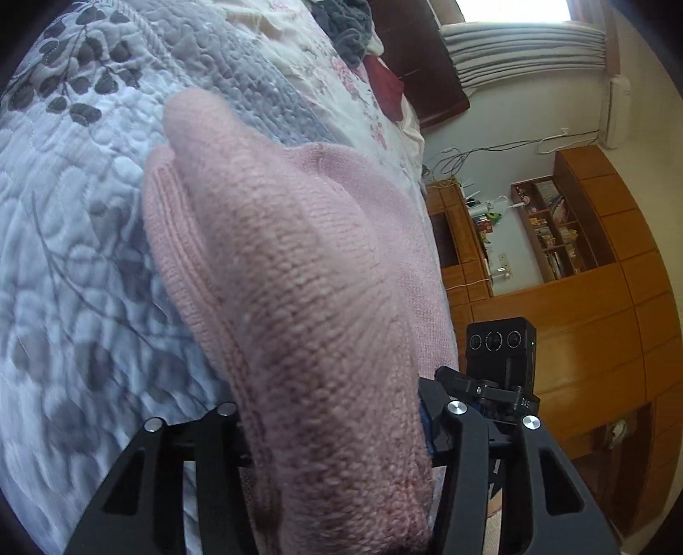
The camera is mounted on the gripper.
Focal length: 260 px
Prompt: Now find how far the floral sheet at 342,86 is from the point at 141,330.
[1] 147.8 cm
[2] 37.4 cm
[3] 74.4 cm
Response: 3

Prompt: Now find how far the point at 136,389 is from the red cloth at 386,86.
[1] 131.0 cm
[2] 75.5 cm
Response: 1

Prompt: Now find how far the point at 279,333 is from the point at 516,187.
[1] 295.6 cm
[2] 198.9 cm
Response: 1

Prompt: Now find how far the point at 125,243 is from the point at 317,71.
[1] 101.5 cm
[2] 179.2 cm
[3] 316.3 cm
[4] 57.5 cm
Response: 4

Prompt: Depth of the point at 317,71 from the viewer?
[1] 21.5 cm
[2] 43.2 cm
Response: 2

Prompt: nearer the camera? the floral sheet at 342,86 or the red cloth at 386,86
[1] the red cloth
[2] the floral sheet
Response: 2

